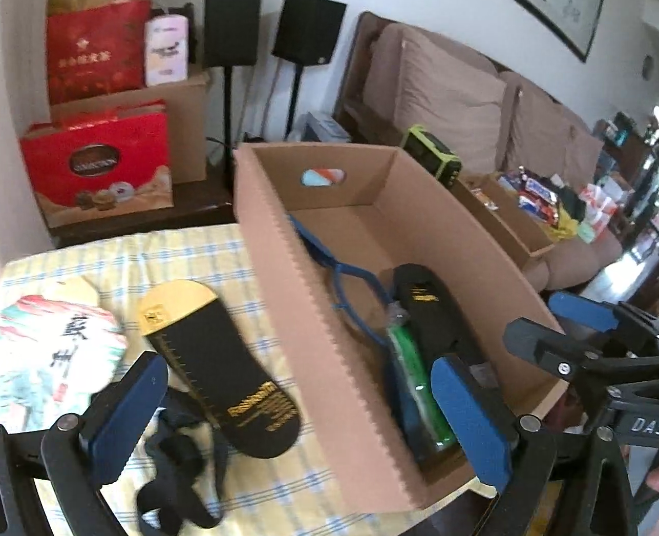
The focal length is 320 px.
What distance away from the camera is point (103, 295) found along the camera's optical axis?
0.921 ft

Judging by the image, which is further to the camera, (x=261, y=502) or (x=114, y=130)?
(x=114, y=130)

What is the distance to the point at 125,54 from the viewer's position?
425mm

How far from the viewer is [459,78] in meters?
0.869

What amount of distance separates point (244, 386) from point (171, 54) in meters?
0.660

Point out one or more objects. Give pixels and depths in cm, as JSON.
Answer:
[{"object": "bench", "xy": [301, 513], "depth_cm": 20.2}]

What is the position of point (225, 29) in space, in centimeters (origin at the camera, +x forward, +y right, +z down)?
(55.4, -22.8, -55.9)

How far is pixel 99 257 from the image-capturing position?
0.310m

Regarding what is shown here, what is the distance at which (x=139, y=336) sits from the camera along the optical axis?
0.266 meters

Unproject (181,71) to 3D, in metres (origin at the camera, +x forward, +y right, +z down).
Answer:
(0.538, -0.313, -0.434)

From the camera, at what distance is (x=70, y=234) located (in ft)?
1.728

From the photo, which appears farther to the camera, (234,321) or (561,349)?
(234,321)

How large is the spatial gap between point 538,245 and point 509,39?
1.026 meters

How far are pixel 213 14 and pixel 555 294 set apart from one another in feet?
2.610

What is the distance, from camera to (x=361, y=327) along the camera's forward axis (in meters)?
0.330

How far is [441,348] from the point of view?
1.039ft

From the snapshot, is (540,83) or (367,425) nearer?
(367,425)

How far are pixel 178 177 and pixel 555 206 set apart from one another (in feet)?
4.094
